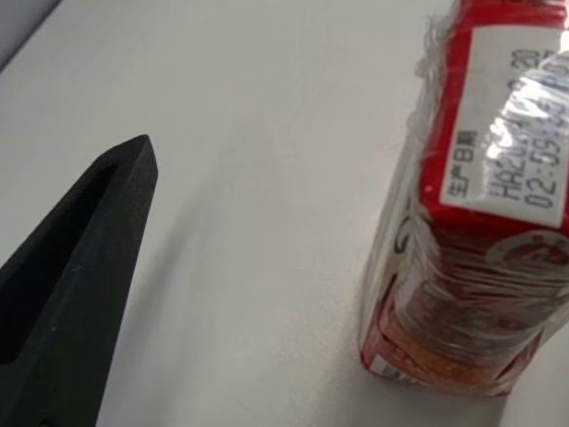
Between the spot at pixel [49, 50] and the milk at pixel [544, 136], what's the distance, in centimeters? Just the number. 16.3
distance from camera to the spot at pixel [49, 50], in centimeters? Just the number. 19.6
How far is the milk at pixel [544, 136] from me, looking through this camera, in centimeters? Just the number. 7.1
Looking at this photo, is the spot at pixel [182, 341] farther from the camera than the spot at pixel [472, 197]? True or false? true
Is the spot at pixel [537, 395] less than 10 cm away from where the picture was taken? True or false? false
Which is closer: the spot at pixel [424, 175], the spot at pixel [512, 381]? spot at pixel [424, 175]
